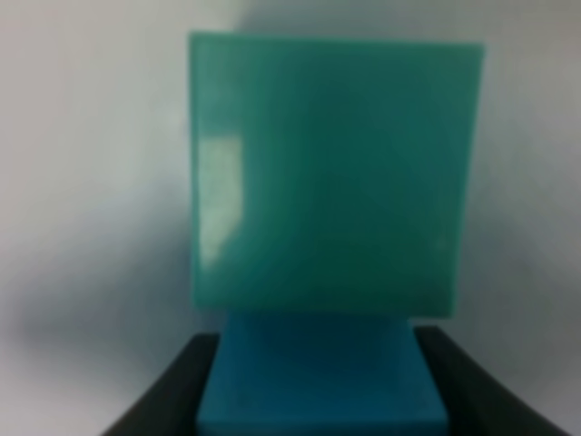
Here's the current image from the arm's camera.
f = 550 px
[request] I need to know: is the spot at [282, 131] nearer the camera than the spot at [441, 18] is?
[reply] Yes
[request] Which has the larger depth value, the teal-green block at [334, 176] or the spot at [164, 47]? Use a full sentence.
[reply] Of the teal-green block at [334, 176] and the spot at [164, 47], the one sitting further away is the spot at [164, 47].
